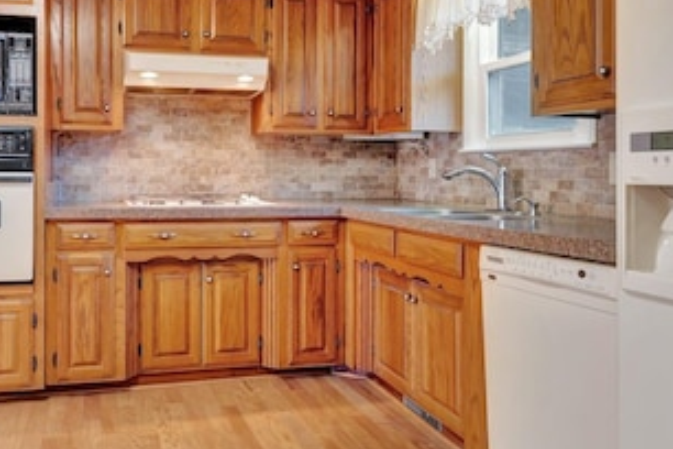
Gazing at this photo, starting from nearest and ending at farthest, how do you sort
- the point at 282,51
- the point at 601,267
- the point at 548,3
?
the point at 601,267 → the point at 548,3 → the point at 282,51

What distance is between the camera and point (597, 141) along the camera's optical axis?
8.56 feet

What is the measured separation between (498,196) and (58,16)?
93.9 inches

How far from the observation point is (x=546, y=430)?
203cm

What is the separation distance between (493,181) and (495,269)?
3.08 ft

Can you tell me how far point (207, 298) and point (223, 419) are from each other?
2.17 feet

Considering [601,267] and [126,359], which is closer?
[601,267]

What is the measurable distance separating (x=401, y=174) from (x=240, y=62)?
133cm

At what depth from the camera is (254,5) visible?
11.5 feet

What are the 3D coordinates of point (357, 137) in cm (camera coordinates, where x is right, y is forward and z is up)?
(11, 400, 55)

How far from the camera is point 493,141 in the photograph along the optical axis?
10.7 feet

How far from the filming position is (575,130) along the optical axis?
108 inches

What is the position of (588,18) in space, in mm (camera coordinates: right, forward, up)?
(818, 2188, 688)

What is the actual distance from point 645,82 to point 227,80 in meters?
2.37

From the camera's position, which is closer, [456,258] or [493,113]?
[456,258]

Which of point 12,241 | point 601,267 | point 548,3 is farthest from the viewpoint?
point 12,241

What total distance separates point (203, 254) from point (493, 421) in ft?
5.30

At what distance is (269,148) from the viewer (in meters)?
3.93

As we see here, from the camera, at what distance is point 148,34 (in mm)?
3278

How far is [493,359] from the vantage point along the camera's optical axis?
7.41 ft

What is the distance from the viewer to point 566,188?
280 cm

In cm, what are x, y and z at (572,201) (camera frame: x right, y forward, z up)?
(94, 277, 11)

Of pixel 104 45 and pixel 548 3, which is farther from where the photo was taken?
pixel 104 45
